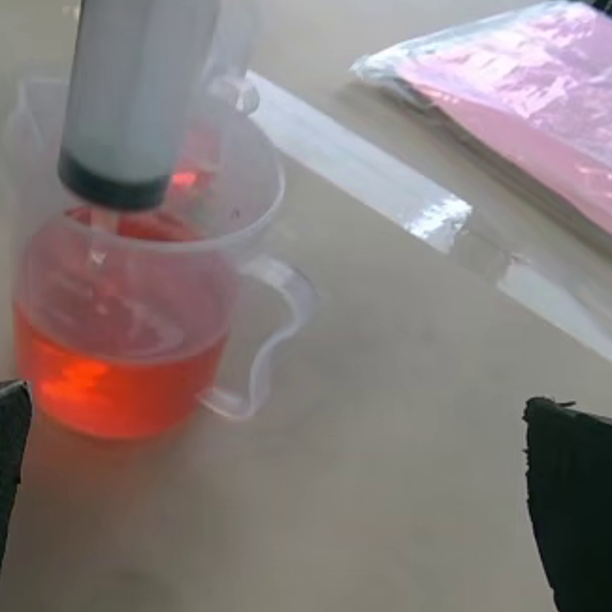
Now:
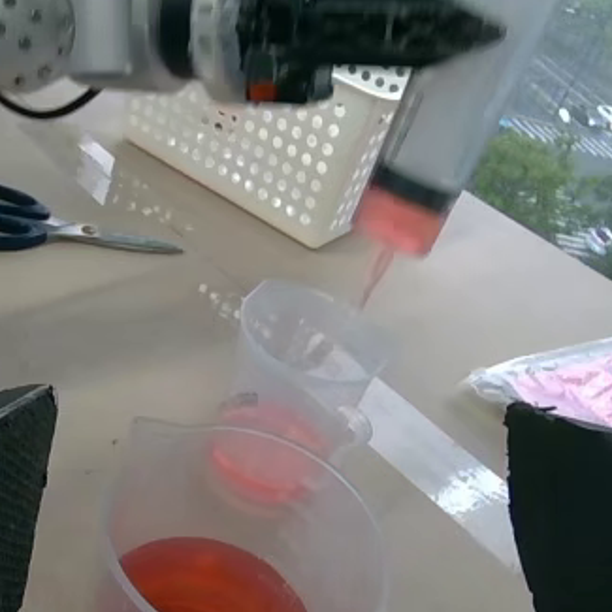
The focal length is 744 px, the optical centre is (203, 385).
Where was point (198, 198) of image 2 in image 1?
out of view
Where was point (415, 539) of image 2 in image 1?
[312, 213]
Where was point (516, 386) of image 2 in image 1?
[399, 69]
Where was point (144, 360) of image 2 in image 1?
[22, 84]
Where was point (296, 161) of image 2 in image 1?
out of view
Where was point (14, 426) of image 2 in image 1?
on the gripper
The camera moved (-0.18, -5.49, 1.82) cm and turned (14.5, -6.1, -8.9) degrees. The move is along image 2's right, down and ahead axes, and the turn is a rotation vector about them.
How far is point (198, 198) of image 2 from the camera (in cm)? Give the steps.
In image 1: out of view, so can't triangulate
Estimated depth ≈ 60.4 cm
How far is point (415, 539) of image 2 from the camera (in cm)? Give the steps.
In image 1: (312, 213)
Lens distortion: small
With the camera's turn undone = (312, 213) rotated by (-14.5, 6.1, 8.9) degrees = (402, 427)
Disparity in y = 427 − 539 = -112 px
Pixels from centre = 427 − 385 = 42 px
Depth = (focal length × move down − pixels from centre × move ahead) ÷ disparity = (744 × (-5.49) − 42 × 1.82) ÷ (-112) = (-4084.56 − 76.44) ÷ (-112) = -4161 ÷ (-112) = 37.2 cm
